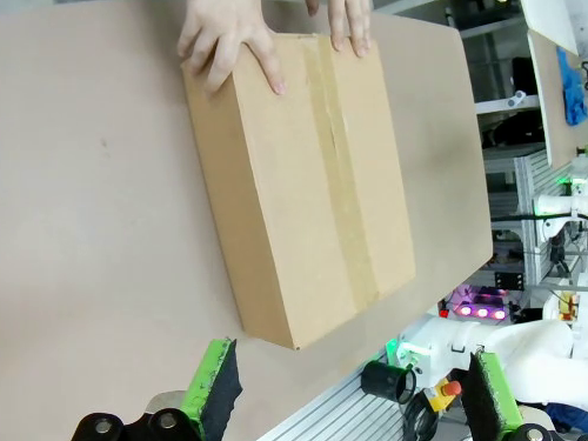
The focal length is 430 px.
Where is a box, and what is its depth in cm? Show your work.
Position in the image: (301, 162)
Endpoints: (276, 38), (331, 329)
Size in pixels = √((331 - 276)² + (329 - 38)²) = 296 px
Physical size ≈ 34.7 cm
Distance = focal length · physical size / size in pixels = 430 · 34.7 / 296 = 50.4 cm
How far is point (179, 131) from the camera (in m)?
0.47
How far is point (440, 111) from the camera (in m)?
0.87
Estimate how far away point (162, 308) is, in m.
0.47
